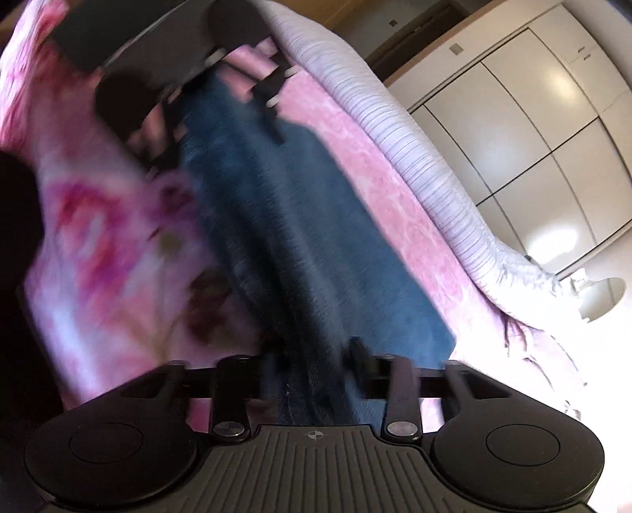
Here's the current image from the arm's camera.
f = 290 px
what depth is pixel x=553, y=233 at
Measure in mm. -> 1696 mm
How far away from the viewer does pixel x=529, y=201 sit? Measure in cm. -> 171.3 cm
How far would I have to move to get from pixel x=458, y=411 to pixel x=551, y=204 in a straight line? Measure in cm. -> 237.2 cm
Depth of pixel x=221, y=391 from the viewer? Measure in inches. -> 2.8 in
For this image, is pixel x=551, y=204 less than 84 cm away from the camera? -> no
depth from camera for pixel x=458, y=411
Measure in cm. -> 6.2 cm
